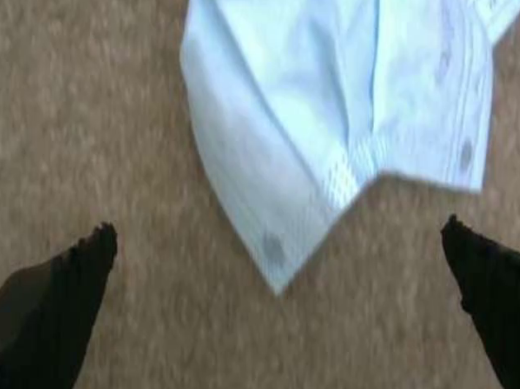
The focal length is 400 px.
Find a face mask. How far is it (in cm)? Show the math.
Position in the image: (347, 100)
Edge pixels: (191, 118), (490, 118)
Span in pixels = 490 - 191 = 299 px
True span ≈ 9.4 cm
Distance = focal length · true span / span in pixels = 400 · 9.4 / 299 = 12.6 cm
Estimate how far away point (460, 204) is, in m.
0.13
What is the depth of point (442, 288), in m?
0.12
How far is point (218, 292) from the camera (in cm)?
12.9
